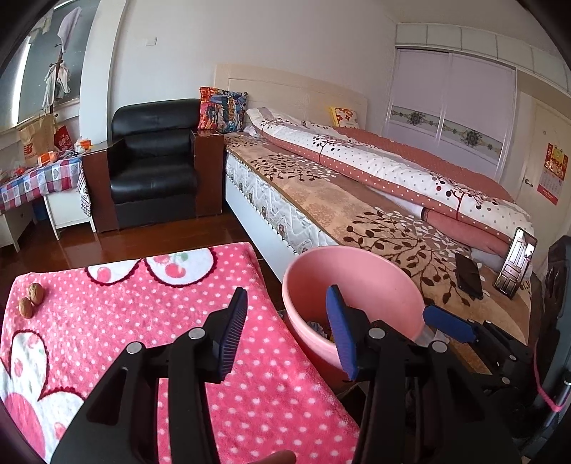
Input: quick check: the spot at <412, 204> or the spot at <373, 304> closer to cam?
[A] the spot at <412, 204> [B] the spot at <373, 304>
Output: [B]
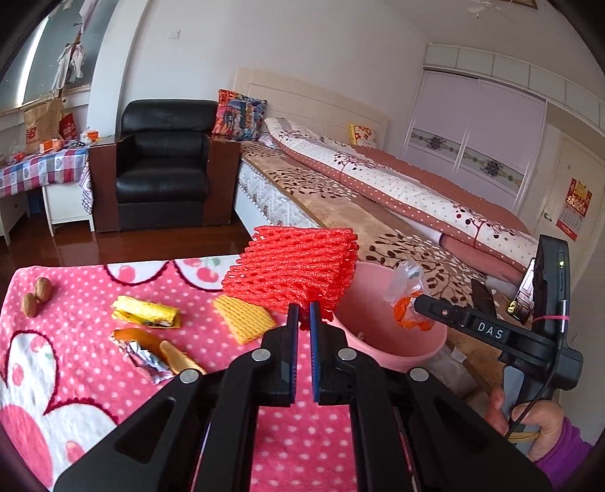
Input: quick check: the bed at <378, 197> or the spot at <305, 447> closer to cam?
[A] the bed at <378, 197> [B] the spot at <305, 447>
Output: [B]
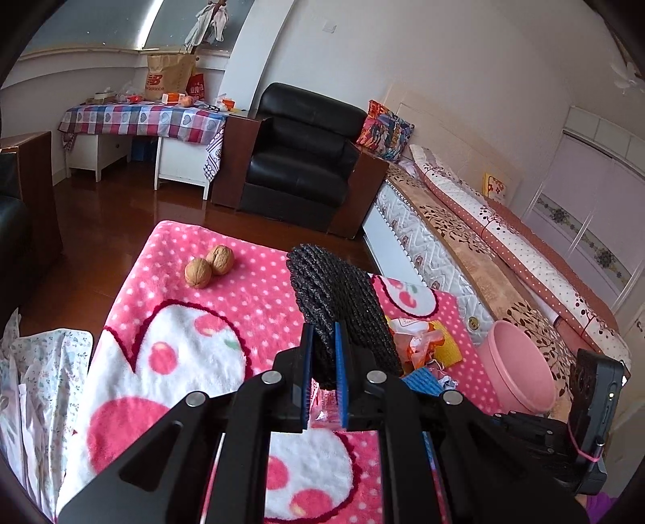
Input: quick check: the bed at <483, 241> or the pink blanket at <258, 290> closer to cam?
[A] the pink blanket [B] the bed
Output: [A]
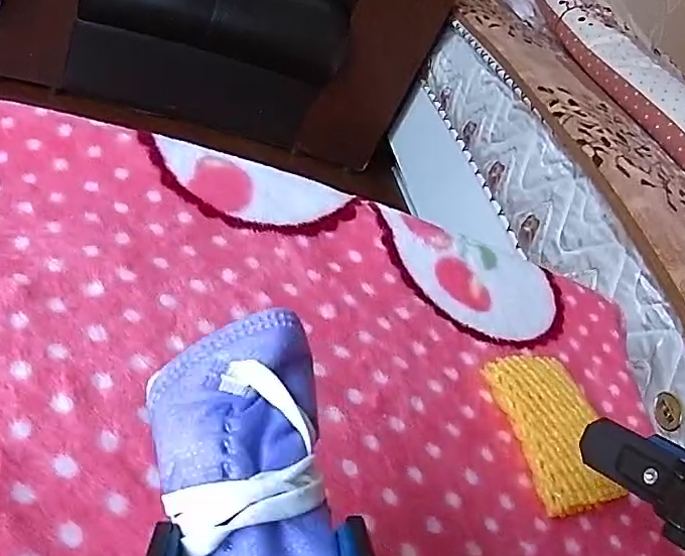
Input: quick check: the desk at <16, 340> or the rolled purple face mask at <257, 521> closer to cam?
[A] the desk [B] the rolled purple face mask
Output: [B]
